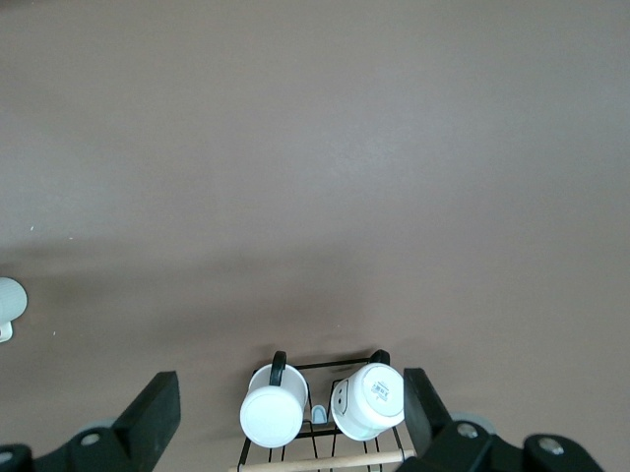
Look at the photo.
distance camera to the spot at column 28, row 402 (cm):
67
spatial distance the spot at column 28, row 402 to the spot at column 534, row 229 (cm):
92
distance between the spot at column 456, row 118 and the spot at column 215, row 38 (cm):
40
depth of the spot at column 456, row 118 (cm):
61
